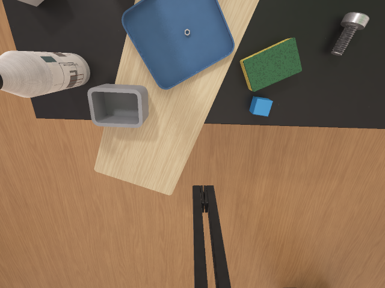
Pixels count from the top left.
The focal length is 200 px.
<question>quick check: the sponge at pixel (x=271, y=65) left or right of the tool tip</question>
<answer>right</answer>
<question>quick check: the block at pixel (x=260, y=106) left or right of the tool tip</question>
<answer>right</answer>
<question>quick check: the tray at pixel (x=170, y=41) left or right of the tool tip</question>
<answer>left</answer>
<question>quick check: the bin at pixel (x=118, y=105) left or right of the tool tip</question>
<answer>left</answer>
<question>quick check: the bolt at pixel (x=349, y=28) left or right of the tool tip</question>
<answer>right</answer>
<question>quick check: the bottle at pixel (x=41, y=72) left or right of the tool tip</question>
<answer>left</answer>
